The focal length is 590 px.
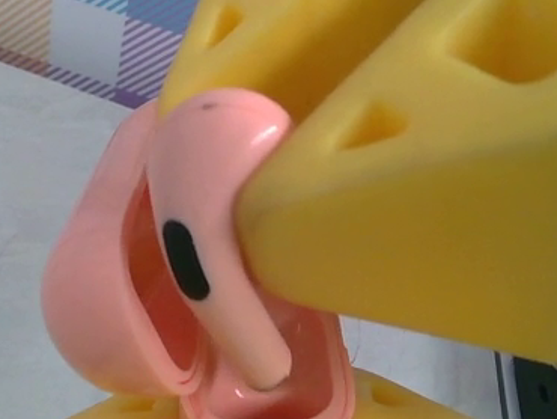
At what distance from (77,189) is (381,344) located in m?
0.29

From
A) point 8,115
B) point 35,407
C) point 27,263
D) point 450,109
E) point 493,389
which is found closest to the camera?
point 450,109

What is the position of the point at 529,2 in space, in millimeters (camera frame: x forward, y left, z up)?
(50, -21, 18)

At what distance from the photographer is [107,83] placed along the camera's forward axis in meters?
0.69

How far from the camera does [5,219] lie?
0.46 m

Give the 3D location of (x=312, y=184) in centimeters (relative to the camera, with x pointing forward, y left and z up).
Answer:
(4.8, -0.3, 0.2)

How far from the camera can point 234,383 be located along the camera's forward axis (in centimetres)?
7.4

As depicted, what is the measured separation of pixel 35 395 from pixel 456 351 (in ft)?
1.04

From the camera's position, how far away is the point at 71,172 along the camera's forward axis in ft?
1.72

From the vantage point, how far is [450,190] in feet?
0.15

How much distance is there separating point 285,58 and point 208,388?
4.0cm

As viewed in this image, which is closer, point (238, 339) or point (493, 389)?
point (238, 339)

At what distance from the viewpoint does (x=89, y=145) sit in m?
0.56

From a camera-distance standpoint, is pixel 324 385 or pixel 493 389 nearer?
pixel 324 385

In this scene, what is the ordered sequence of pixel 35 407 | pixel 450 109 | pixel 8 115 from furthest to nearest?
pixel 8 115 → pixel 35 407 → pixel 450 109

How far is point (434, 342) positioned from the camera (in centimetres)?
48.4

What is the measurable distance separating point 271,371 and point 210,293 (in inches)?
0.58

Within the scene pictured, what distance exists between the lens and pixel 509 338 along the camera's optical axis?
0.06m

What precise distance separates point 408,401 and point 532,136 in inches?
1.85

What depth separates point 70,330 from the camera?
60mm

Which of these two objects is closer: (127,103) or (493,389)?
(493,389)

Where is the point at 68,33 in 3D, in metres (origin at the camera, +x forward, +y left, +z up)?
(0.666, 0.243, 0.203)

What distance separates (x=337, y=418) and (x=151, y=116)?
47mm
